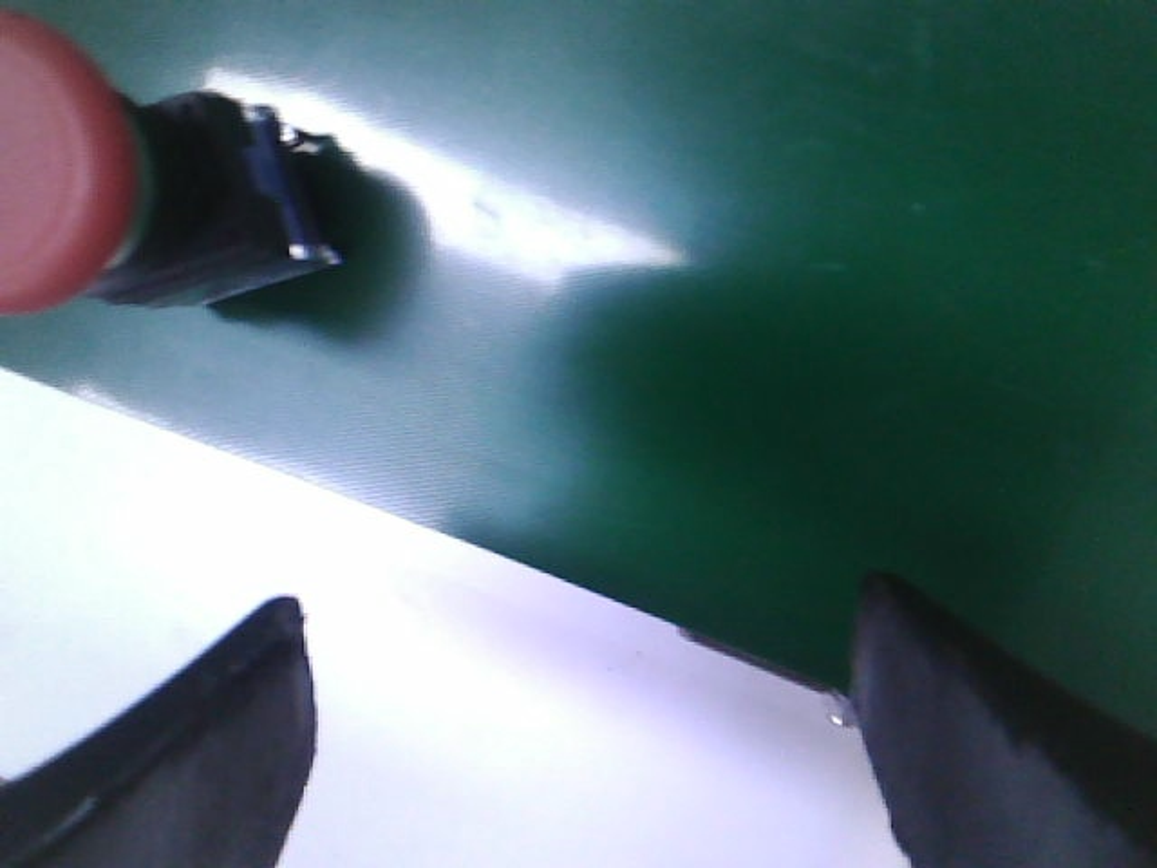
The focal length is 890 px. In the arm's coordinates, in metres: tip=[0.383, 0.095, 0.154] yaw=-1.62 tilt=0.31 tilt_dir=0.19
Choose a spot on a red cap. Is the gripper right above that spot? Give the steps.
Red cap: at (65, 131)
Where the gripper would land: (617, 543)
Error right in the picture ≈ -0.062 m
Error up in the picture ≈ 0.068 m
Picture right, in the arm's axes = (cos(yaw), sin(yaw)) = (cos(-1.62), sin(-1.62)) = (-0.049, -0.999)
Picture up, in the arm's axes = (-sin(yaw), cos(yaw)) = (0.999, -0.049)
Move = error right × picture right + error up × picture up = -0.062 × (-0.049, -0.999) + 0.068 × (0.999, -0.049) = (0.071, 0.059) m
Goal = tip + move = (0.383, 0.095) + (0.071, 0.059) = (0.454, 0.154) m
Distance to move = √(0.071² + 0.059²) = 0.092 m
Lined up (within 0.02 m)? 0.092 ≥ 0.02, so no
